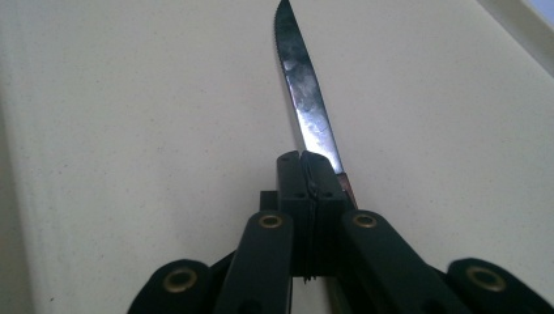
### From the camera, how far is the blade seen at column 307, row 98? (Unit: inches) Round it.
5

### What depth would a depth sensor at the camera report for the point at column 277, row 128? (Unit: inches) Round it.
5

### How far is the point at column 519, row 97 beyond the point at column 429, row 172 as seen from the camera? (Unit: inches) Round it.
1

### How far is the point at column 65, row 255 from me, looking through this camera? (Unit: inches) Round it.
4

